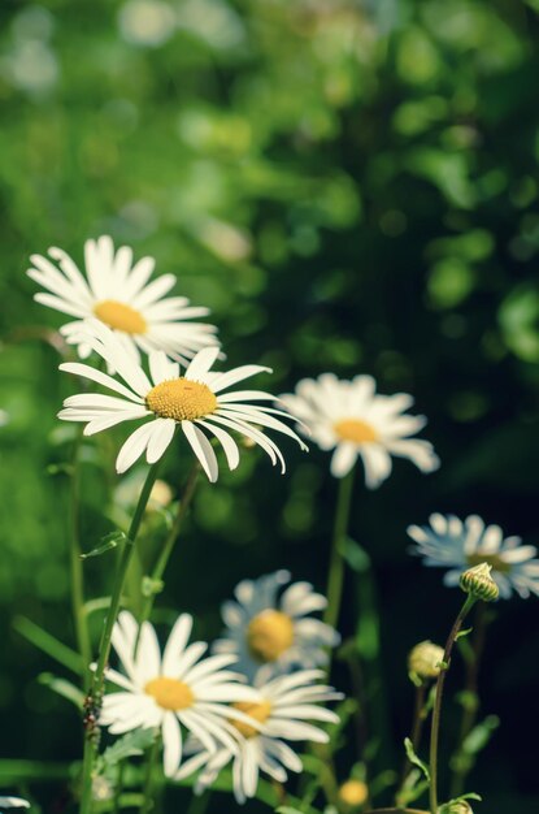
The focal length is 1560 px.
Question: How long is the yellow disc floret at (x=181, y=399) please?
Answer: 16 millimetres.

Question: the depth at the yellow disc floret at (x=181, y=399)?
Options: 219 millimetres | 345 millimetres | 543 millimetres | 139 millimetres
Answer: 345 millimetres

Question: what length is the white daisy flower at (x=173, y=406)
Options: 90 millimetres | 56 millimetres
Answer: 56 millimetres

